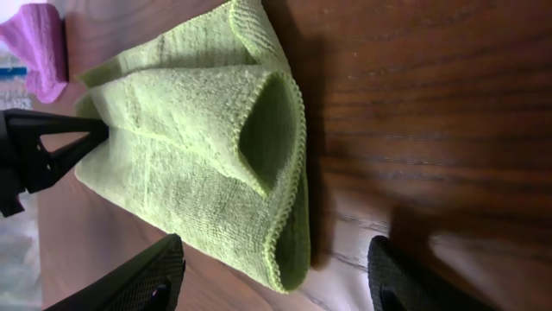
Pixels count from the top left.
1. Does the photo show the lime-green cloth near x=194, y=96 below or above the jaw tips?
The lime-green cloth near x=194, y=96 appears above the jaw tips in the photo.
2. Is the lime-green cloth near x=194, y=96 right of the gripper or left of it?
Left, that's it.
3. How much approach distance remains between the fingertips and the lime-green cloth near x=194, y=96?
It's 51 mm.
